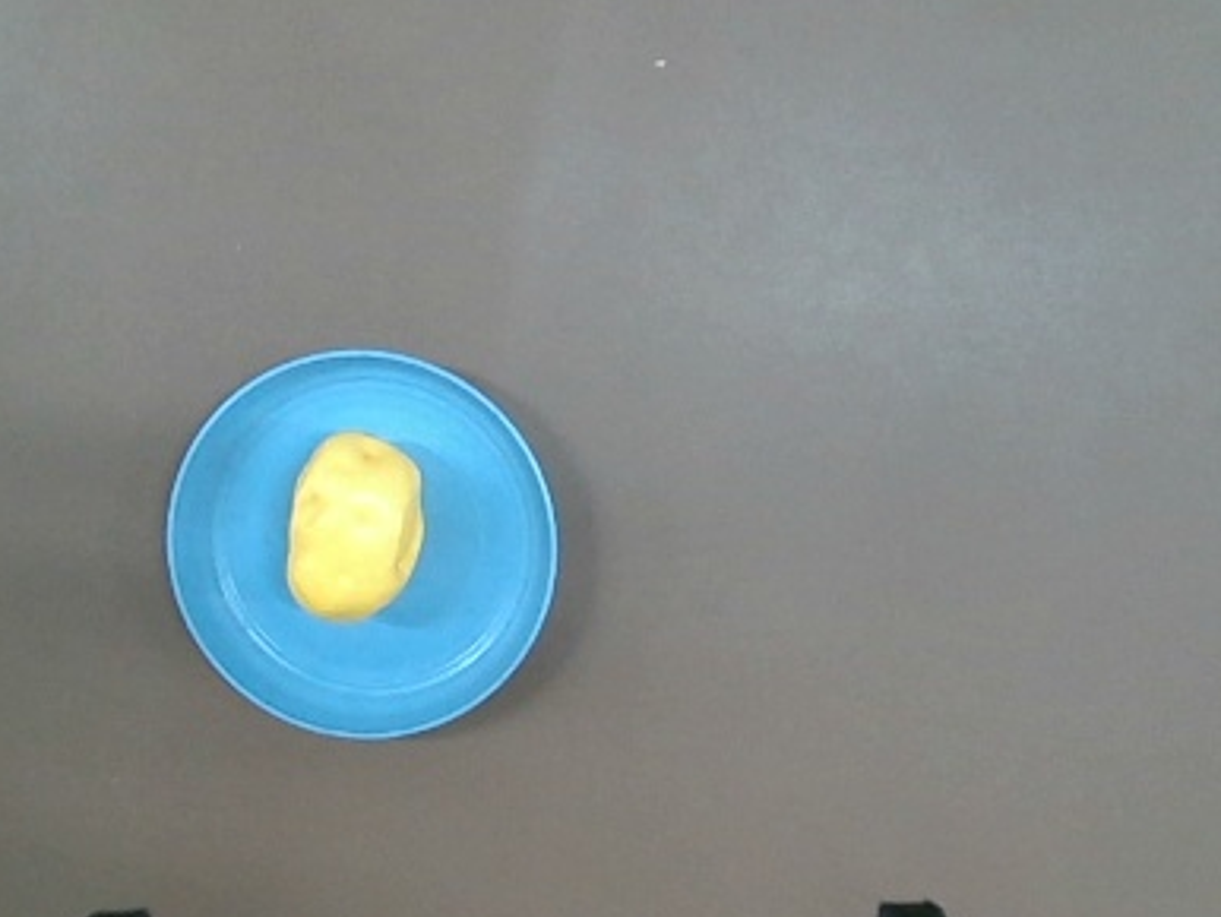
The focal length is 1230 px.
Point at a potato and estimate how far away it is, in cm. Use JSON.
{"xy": [355, 526], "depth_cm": 57.9}
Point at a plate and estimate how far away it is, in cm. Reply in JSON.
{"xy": [482, 577], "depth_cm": 62.9}
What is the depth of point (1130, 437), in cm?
61.6
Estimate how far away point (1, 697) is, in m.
0.66
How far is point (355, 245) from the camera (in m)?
0.62
